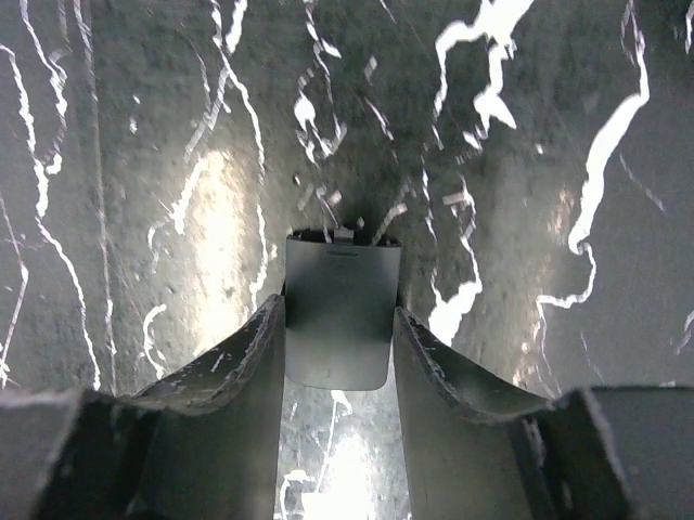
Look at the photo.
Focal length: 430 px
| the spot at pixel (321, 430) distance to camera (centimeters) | 17.3 |
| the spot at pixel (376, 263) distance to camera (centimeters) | 14.0 |
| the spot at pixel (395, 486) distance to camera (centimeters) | 18.0 |
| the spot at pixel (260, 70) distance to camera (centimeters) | 12.8 |
